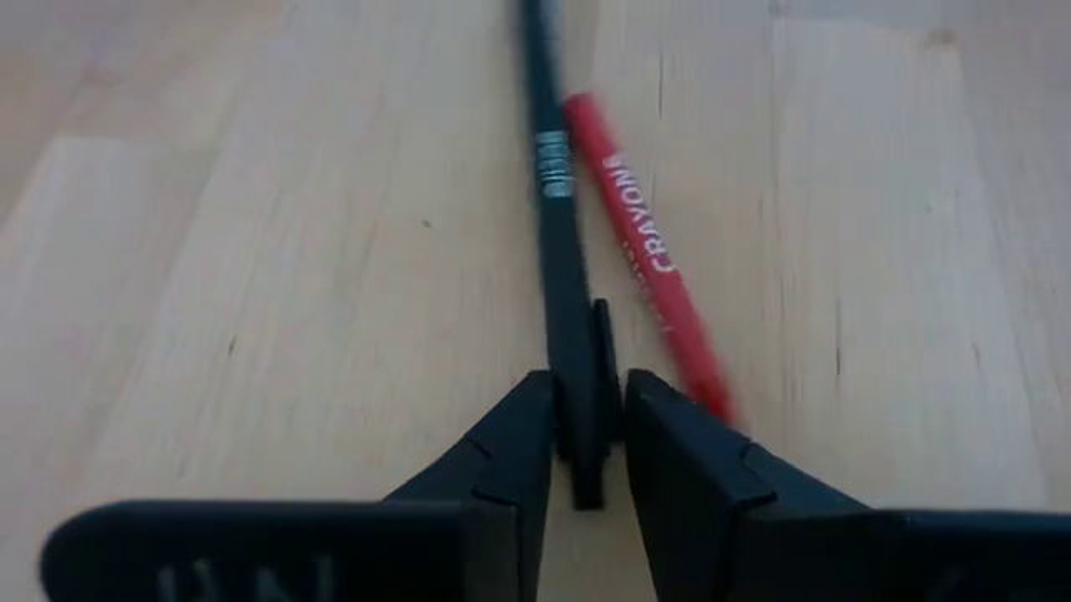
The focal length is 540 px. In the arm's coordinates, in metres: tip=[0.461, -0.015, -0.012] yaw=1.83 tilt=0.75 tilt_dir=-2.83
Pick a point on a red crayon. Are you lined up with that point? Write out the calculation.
Red crayon: pixel (645, 251)
Spot straight below the gripper: (590, 400)
Error right in the image ≈ 0.012 m
Error up in the image ≈ 0.026 m
Image right, in the arm's axes = (cos(yaw), sin(yaw)) = (cos(1.83), sin(1.83)) = (-0.256, 0.967)
Image up, in the arm's axes = (-sin(yaw), cos(yaw)) = (-0.967, -0.256)
Move = error right × image right + error up × image up = 0.012 × (-0.256, 0.967) + 0.026 × (-0.967, -0.256) = (-0.028, 0.005) m
Target = tip + move = (0.461, -0.015) + (-0.028, 0.005) = (0.433, -0.010) m
Length of the move = √((-0.028)² + 0.005²) = 0.028 m
Lined up (within 0.02 m)? 0.028 ≥ 0.02, so no
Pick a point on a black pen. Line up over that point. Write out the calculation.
Black pen: pixel (561, 285)
Spot straight below the gripper: (590, 400)
Error right in the image ≈ -0.005 m
Error up in the image ≈ 0.019 m
Image right, in the arm's axes = (cos(yaw), sin(yaw)) = (cos(1.83), sin(1.83)) = (-0.256, 0.967)
Image up, in the arm's axes = (-sin(yaw), cos(yaw)) = (-0.967, -0.256)
Move = error right × image right + error up × image up = -0.005 × (-0.256, 0.967) + 0.019 × (-0.967, -0.256) = (-0.017, -0.010) m
Target = tip + move = (0.461, -0.015) + (-0.017, -0.010) = (0.444, -0.025) m
Length of the move = √((-0.017)² + (-0.010)²) = 0.01972 m
Lined up already (within 0.02 m)? 0.01972 < 0.02, so yes
